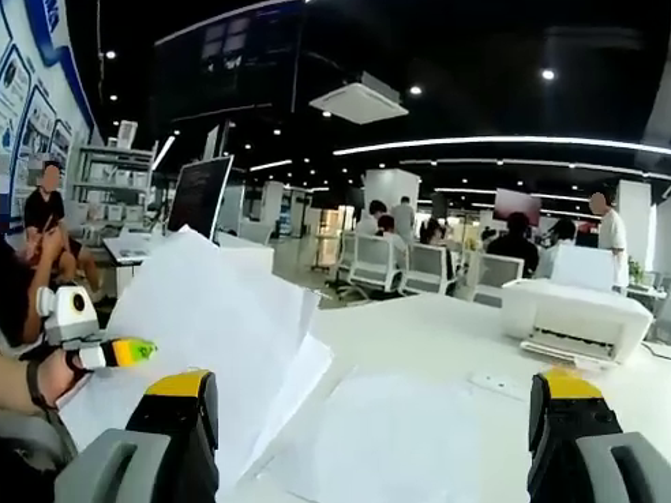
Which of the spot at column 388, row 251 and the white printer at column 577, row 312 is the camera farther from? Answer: That would be the spot at column 388, row 251.
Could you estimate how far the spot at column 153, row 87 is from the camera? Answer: Approximately 72.0 centimetres.
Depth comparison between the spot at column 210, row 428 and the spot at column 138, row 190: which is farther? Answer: The spot at column 138, row 190 is farther.
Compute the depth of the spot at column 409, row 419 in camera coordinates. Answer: Its depth is about 32.9 centimetres.
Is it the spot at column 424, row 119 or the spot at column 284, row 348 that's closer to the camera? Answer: That would be the spot at column 284, row 348.
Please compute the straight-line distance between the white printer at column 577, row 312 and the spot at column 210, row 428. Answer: I get 75.2 centimetres.
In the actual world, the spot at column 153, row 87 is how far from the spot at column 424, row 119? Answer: 402.4 centimetres or so.
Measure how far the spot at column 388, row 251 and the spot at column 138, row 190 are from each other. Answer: It comes to 391.1 centimetres.
